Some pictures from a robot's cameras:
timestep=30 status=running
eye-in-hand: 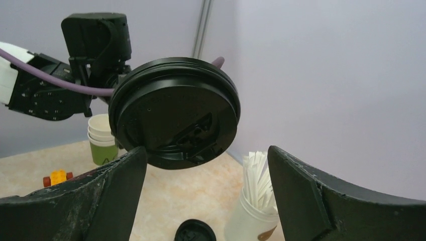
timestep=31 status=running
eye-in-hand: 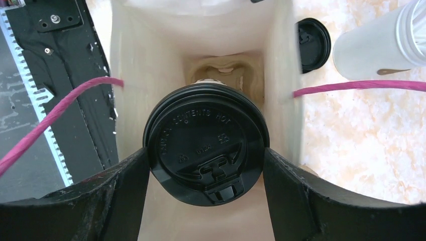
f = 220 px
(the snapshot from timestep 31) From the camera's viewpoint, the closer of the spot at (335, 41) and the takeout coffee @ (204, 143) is the takeout coffee @ (204, 143).
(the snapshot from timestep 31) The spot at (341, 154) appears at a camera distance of 47.3 cm.
